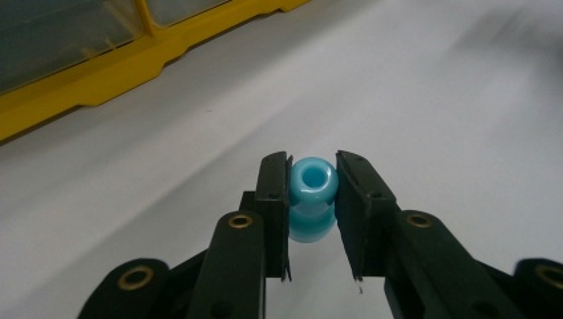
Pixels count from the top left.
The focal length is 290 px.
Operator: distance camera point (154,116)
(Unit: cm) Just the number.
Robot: 20
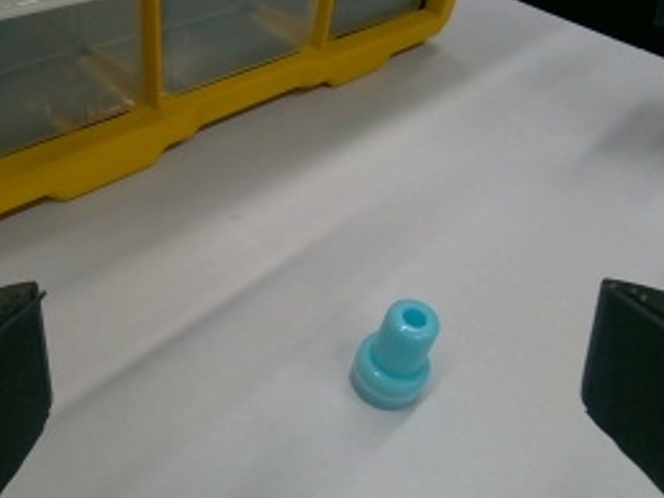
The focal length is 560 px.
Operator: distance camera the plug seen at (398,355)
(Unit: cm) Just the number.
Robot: 19
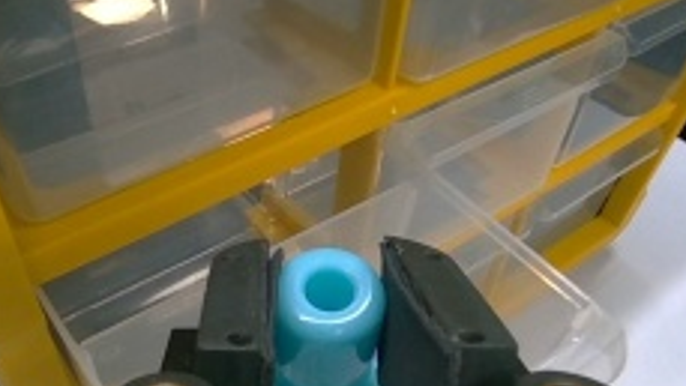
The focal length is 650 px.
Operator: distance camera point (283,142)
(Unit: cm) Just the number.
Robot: 18
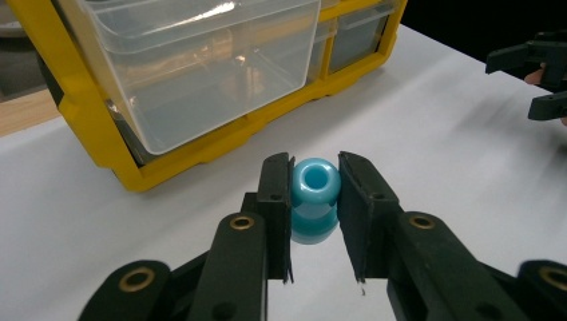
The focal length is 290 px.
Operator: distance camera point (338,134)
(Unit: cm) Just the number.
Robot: 34
